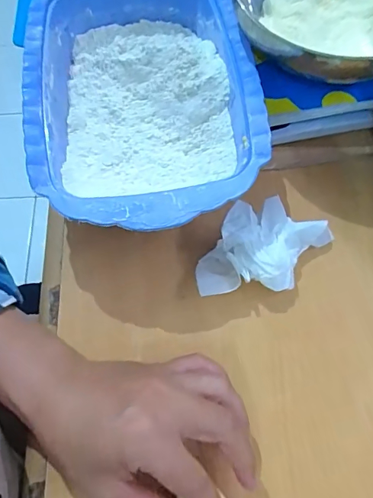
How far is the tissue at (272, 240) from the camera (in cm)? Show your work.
Opposite edges: (200, 294), (327, 222)
Actual size ≈ 10.8 cm
Size in pixels = √((327 − 200)² + (294 − 222)²) = 146 px
Focal length ≈ 420 px
Depth = focal length × actual size ÷ size in pixels = 420 × 10.8 ÷ 146 = 31.1 cm
